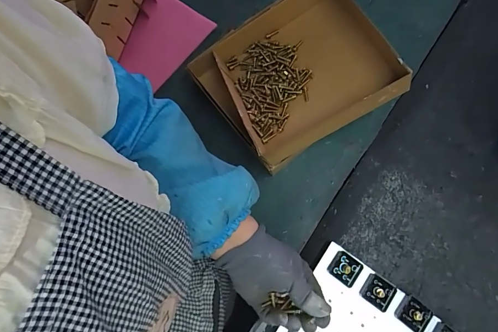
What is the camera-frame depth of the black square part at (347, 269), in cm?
41.7
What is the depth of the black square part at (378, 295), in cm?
41.2
